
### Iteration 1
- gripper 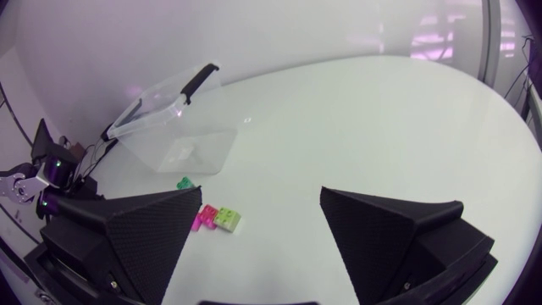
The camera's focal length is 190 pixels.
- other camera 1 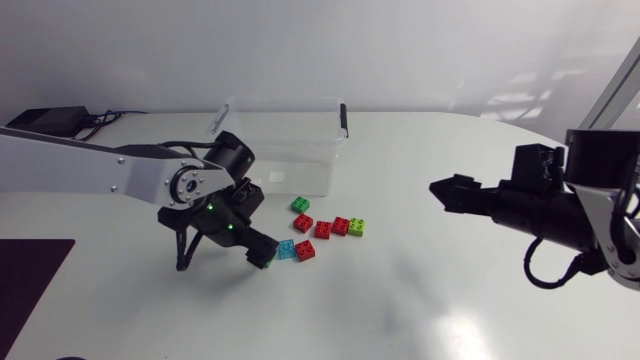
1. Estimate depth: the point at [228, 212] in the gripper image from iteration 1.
0.285 metres.

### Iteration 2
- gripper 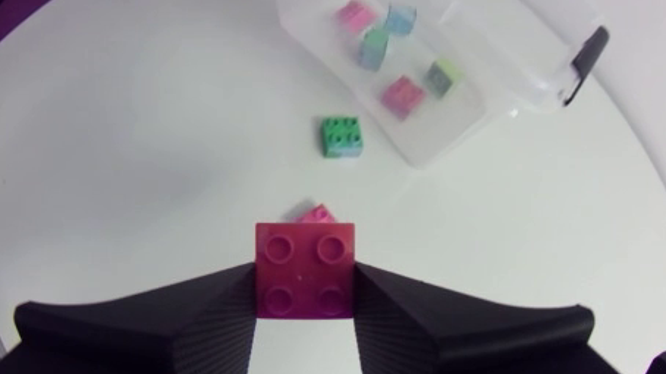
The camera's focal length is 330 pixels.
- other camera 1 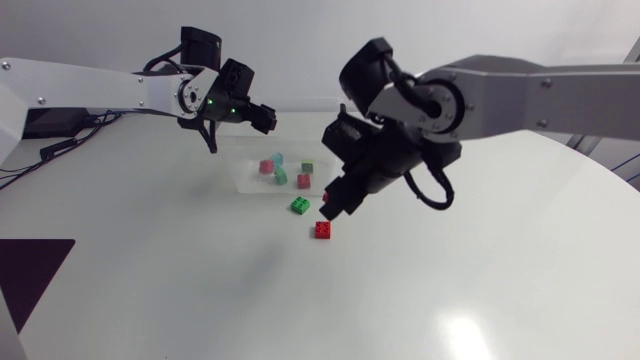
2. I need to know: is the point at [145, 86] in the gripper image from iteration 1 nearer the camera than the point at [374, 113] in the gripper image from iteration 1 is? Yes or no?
No.
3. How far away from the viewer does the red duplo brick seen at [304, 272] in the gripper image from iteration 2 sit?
0.099 metres.
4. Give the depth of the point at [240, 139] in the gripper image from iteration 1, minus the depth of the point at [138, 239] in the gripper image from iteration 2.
0.199 metres.
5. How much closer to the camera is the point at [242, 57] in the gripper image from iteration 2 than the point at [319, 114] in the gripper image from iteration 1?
0.088 metres.
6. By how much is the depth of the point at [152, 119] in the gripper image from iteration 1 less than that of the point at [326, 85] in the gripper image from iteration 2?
0.059 metres.
